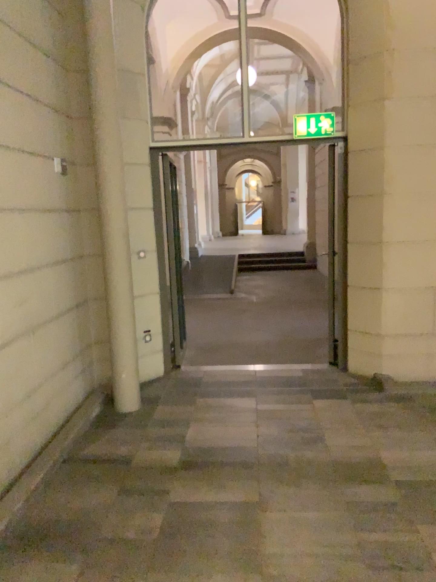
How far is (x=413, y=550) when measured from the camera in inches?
86.2

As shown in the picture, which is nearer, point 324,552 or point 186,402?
point 324,552

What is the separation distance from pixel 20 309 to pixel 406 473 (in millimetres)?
2534

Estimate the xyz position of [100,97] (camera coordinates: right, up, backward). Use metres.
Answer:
(-0.88, 1.40, -3.64)

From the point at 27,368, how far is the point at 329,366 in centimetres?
277

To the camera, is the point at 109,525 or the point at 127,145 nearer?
the point at 109,525

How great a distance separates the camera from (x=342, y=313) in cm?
453

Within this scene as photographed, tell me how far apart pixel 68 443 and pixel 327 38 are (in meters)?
4.13

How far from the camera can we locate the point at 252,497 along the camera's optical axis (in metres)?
2.64

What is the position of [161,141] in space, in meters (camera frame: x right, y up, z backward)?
(-0.53, 1.36, -4.60)

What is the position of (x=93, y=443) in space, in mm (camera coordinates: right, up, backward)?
(-850, -1087, -3330)

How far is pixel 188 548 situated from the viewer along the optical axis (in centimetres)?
226

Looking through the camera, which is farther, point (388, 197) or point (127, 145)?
point (388, 197)

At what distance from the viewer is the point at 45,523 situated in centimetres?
249

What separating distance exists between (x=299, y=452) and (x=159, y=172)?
2.79 metres

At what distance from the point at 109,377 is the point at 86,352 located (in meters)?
0.43

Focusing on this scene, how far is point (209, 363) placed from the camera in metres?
4.94

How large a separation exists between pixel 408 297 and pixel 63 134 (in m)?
3.18

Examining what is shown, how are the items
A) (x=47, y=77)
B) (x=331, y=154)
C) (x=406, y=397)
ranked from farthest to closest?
(x=331, y=154), (x=406, y=397), (x=47, y=77)

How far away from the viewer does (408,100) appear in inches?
157

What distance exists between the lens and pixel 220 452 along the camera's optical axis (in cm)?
316

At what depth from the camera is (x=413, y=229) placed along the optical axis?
162 inches

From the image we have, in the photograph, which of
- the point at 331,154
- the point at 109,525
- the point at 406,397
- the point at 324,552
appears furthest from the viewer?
the point at 331,154
